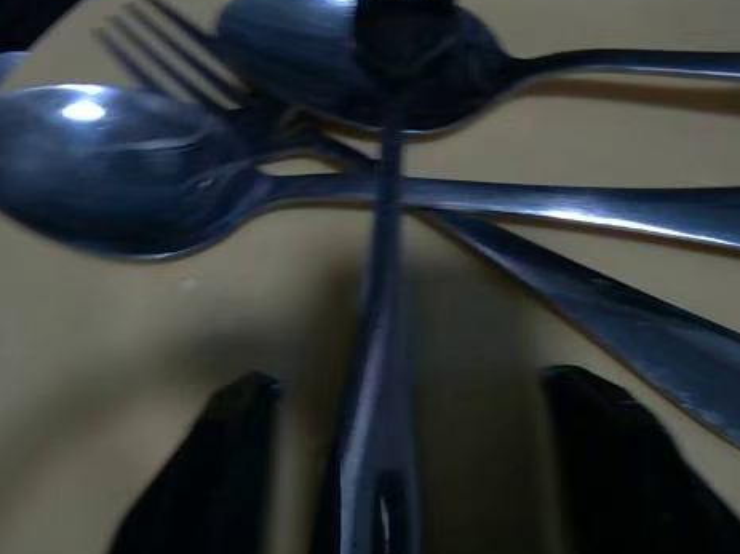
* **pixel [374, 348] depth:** 0.09 meters
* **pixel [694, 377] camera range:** 0.10 meters
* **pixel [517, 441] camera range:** 0.10 meters
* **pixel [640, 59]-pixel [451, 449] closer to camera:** pixel [451, 449]
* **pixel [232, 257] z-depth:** 0.12 meters
